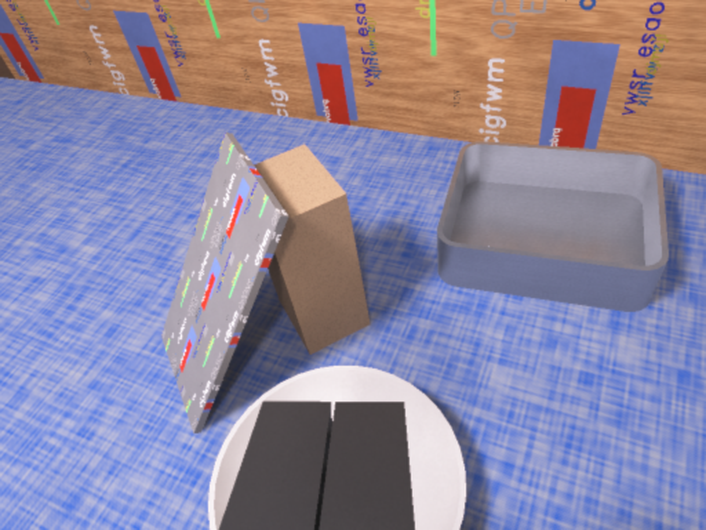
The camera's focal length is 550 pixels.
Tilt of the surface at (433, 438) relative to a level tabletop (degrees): 48
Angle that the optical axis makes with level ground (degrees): 47
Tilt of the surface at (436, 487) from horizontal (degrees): 40
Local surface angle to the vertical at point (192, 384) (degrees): 35
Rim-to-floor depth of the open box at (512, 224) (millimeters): 39
